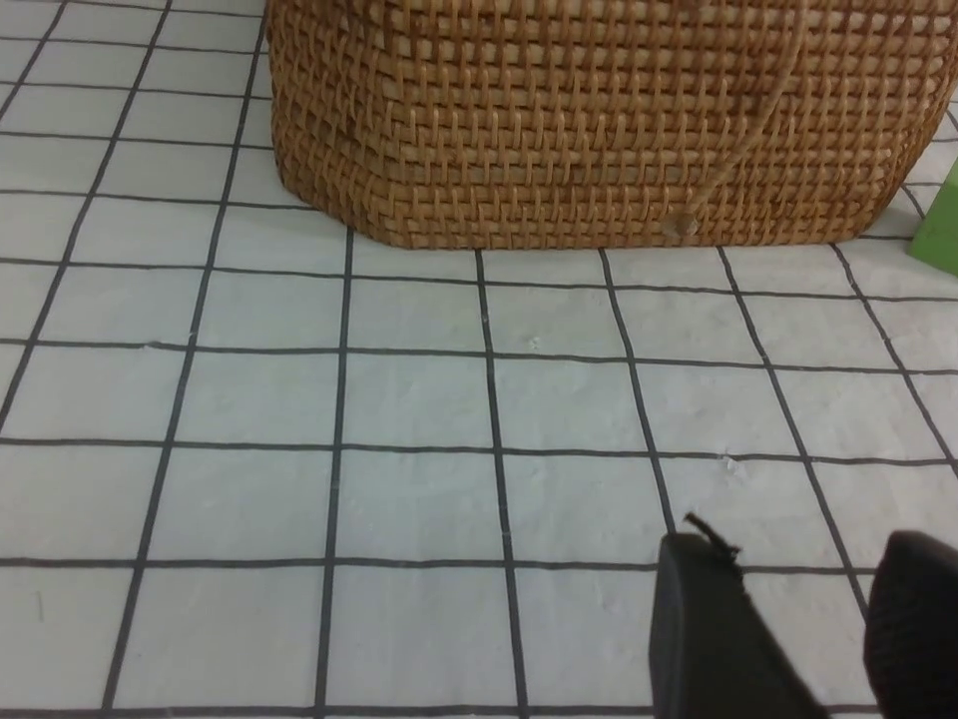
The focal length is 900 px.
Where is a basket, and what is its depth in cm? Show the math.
Location: (604, 120)
Edges: (271, 124), (938, 124)
Apparent size = 938 - 271 = 667 px
Physical size ≈ 25.0 cm
Distance from the camera = focal length × physical size / apparent size = 900 × 25.0 / 667 = 33.7 cm
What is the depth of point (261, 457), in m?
0.26
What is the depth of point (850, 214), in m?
0.36
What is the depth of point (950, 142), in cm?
43.6
